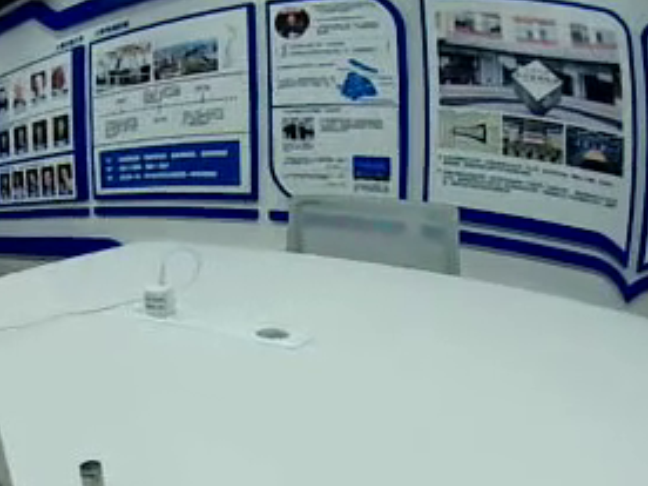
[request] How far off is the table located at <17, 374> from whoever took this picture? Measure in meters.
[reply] The table located at <17, 374> has a depth from the camera of 0.43 meters.
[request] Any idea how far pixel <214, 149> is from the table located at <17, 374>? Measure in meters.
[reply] Measured point to point, pixel <214, 149> and the table located at <17, 374> are 2.25 meters apart.
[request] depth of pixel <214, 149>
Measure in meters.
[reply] Measured from the camera, pixel <214, 149> is 2.57 meters away.
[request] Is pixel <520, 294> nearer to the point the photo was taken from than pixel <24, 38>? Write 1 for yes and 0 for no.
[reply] 1
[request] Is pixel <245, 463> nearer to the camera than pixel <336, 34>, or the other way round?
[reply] Of pixel <336, 34> and pixel <245, 463>, the shallower in depth is pixel <245, 463>.
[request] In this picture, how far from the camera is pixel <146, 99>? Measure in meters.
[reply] The depth at pixel <146, 99> is 2.66 meters.
